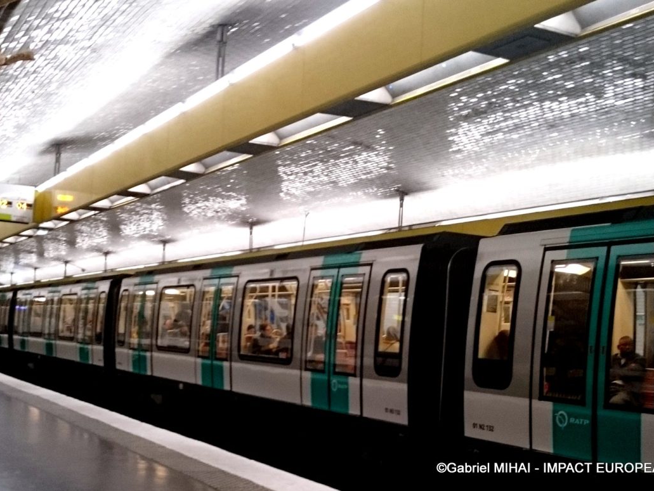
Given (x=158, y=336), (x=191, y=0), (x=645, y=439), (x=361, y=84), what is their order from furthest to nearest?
(x=158, y=336) → (x=191, y=0) → (x=361, y=84) → (x=645, y=439)

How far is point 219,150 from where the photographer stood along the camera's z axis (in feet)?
30.3

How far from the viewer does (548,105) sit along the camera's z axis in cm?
808

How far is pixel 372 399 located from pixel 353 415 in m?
0.45

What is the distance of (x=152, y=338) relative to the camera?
48.3 feet

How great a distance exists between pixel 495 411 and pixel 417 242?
2217 millimetres

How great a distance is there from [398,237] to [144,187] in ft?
17.3

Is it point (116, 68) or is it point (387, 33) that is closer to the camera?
point (387, 33)

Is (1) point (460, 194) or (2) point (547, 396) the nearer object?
(2) point (547, 396)

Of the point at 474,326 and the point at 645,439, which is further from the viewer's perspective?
the point at 474,326

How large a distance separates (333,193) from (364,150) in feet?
9.77

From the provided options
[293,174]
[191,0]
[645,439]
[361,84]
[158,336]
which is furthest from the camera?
[158,336]

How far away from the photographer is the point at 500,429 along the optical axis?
686cm

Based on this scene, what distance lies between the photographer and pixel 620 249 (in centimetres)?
617

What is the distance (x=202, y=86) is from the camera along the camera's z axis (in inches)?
443

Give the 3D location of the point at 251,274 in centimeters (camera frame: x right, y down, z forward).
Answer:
(-117, 45, 1158)

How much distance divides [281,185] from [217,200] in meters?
2.08

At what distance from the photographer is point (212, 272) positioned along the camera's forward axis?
12.8 meters

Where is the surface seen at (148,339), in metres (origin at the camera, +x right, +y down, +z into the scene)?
(-3.57, 1.87, 14.94)

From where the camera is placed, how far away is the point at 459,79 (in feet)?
20.5

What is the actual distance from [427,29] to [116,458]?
4.71 m

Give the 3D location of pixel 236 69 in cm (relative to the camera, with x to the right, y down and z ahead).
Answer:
(-108, -208, 889)

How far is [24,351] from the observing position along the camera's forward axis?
2527 centimetres
